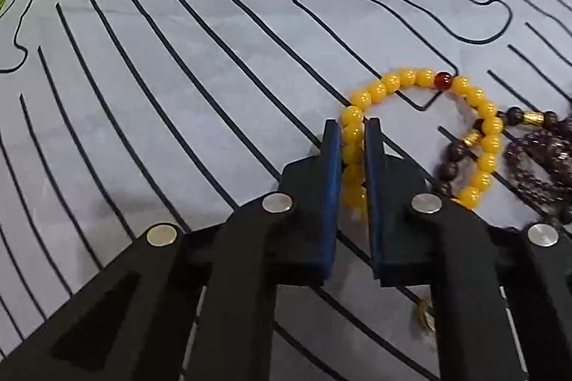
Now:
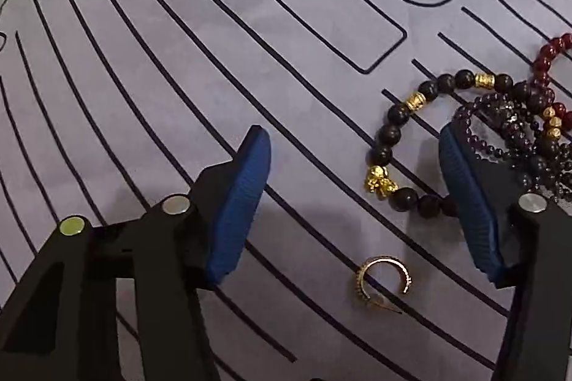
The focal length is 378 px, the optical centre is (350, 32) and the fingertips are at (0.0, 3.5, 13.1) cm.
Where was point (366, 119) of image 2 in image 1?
[425, 156]
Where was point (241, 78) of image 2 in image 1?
[298, 113]
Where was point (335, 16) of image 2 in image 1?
[389, 52]
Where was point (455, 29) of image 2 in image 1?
[502, 66]
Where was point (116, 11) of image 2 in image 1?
[155, 34]
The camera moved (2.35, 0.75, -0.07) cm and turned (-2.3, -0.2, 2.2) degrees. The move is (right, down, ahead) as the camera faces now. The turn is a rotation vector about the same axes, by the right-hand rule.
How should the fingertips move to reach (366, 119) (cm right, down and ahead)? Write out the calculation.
Same point in image 1: (425, 156)
Lens distortion: small
With the camera's turn undone = (425, 156) rotated by (2.3, 0.2, -2.2) degrees = (430, 137)
Disparity in x = 430 − 366 = 64 px
Pixels from centre = 430 − 350 = 80 px
Depth = (focal length × move right − pixels from centre × move ahead) / disparity = (378 × 2.35 − 80 × (-0.07)) / 64 = (888.3 − (-5.6)) / 64 = 893.9 / 64 = 14.0 cm
Right of the camera = (x − centre x) × depth / focal length = (366 − 350) × 14.0 / 378 = 0.6 cm
Down from the camera = (y − centre y) × depth / focal length = (119 − 32) × 14.0 / 378 = 3.2 cm
Offset = (right, down, depth) − fingertips = (0.6, 3.2, 14.0) − (0.0, 3.5, 13.1) = (0.6, -0.3, 0.9) cm
Between the fingers? maybe
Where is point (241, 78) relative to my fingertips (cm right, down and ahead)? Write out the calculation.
Same point in image 1: (298, 113)
Lens distortion: small
With the camera's turn undone = (298, 113) rotated by (2.3, 0.2, -2.2) degrees = (303, 99)
Disparity in x = 303 − 241 = 62 px
Pixels from centre = 303 − 350 = -47 px
Depth = (focal length × move right − pixels from centre × move ahead) / disparity = (378 × 2.35 − (-47) × (-0.07)) / 62 = (888.3 − 3.29) / 62 = 885.01 / 62 = 14.3 cm
Right of the camera ≈ -4.3 cm
Down from the camera ≈ 1.8 cm
Offset = (right, down, depth) − fingertips = (-4.3, 1.8, 14.3) − (0.0, 3.5, 13.1) = (-4.3, -1.7, 1.2) cm
Between the fingers? no
